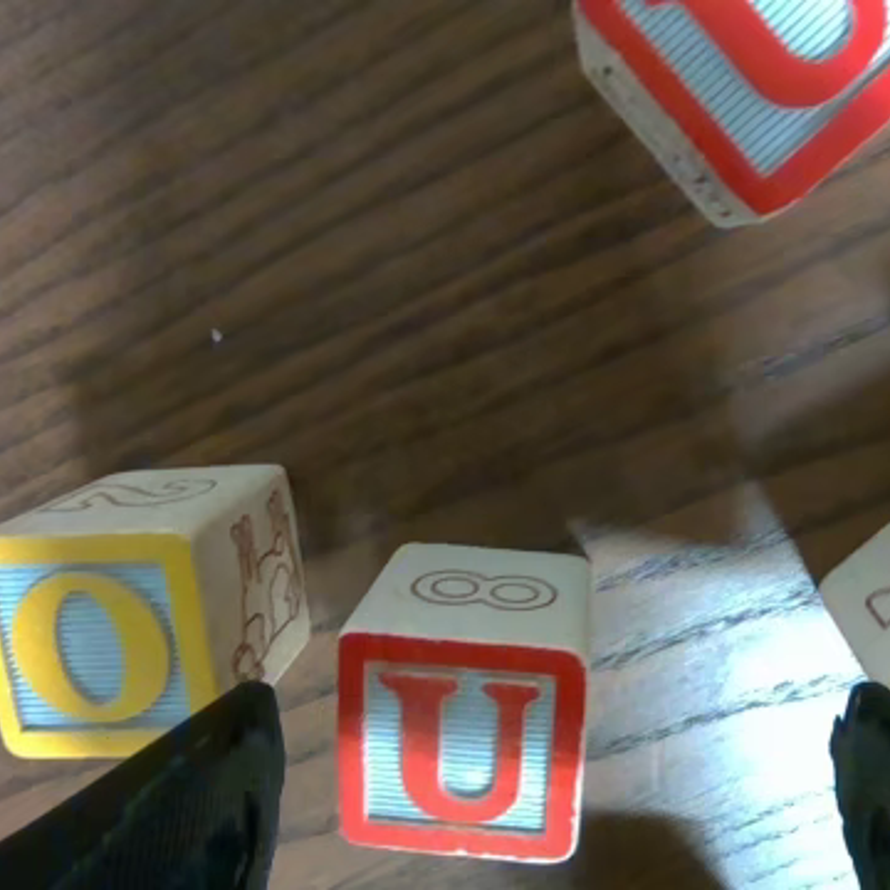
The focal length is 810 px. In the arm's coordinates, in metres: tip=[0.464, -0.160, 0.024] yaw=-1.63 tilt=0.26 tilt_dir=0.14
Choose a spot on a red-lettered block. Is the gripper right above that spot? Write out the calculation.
Red-lettered block: pixel (752, 85)
Where the gripper would land: (545, 730)
Gap right in the image ≈ 0.020 m
Gap up in the image ≈ 0.072 m
Image right, in the arm's axes = (cos(yaw), sin(yaw)) = (cos(-1.63), sin(-1.63)) = (-0.059, -0.998)
Image up, in the arm's axes = (-sin(yaw), cos(yaw)) = (0.998, -0.059)
Move = gap right * image right + gap up * image up = 0.020 * (-0.059, -0.998) + 0.072 * (0.998, -0.059) = (0.071, -0.024) m
Target = tip + move = (0.464, -0.160) + (0.071, -0.024) = (0.535, -0.184) m
Distance to move = sqrt(0.071^2 + (-0.024)^2) = 0.075 m
Lined up (within 0.02 m)? 0.075 >= 0.02, so no
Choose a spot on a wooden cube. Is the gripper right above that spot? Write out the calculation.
Wooden cube: pixel (137, 582)
Where the gripper would land: (545, 730)
Gap right in the image ≈ -0.048 m
Gap up in the image ≈ 0.018 m
Image right, in the arm's axes = (cos(yaw), sin(yaw)) = (cos(-1.63), sin(-1.63)) = (-0.059, -0.998)
Image up, in the arm's axes = (-sin(yaw), cos(yaw)) = (0.998, -0.059)
Move = gap right * image right + gap up * image up = -0.048 * (-0.059, -0.998) + 0.018 * (0.998, -0.059) = (0.021, 0.047) m
Target = tip + move = (0.464, -0.160) + (0.021, 0.047) = (0.485, -0.113) m
Distance to move = sqrt(0.021^2 + 0.047^2) = 0.051 m
Lined up (within 0.02 m)? 0.051 >= 0.02, so no
